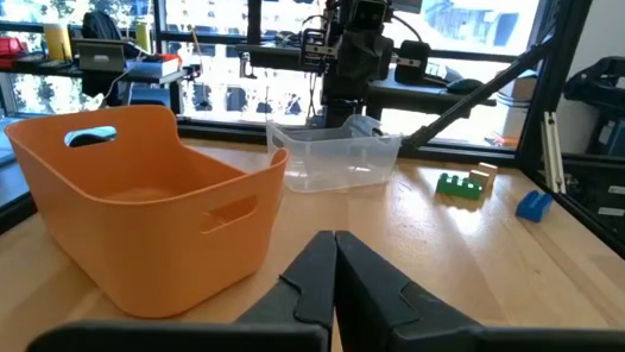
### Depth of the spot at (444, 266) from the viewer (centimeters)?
It's 43 centimeters away.

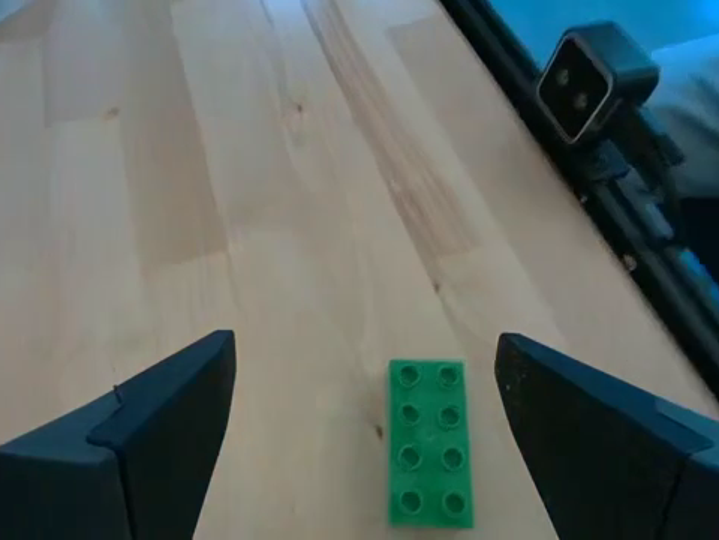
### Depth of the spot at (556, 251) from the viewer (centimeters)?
It's 28 centimeters away.

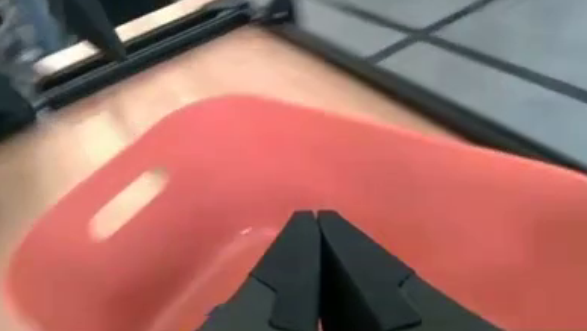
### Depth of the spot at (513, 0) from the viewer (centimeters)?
It's 226 centimeters away.

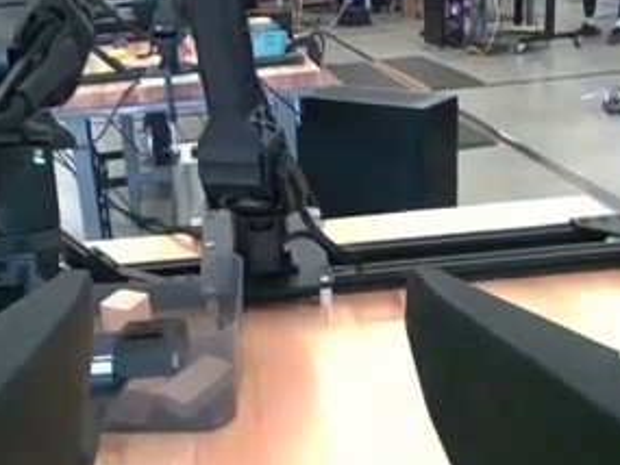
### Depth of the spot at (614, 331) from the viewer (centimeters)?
It's 61 centimeters away.

